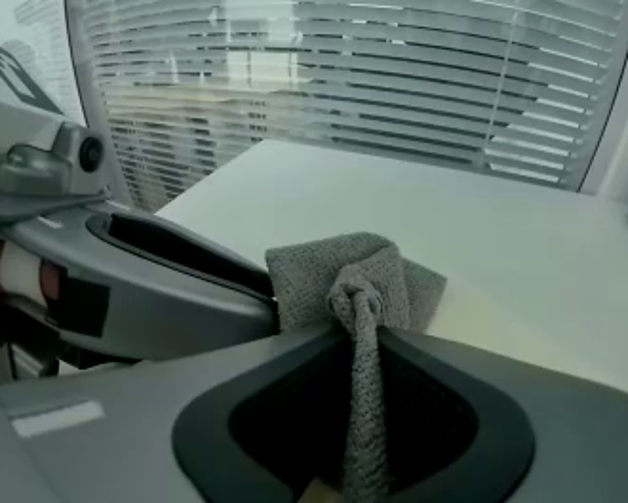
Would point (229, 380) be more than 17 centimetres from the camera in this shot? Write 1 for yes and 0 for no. 0
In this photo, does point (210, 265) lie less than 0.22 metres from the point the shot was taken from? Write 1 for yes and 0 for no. 1
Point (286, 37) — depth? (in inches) 14.2 inches from the camera.
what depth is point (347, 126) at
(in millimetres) Point (347, 126) sits about 424 millimetres away.
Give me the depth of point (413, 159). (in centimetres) About 41.4 centimetres from the camera.
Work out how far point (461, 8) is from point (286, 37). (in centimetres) Best guess: 26.0 centimetres.
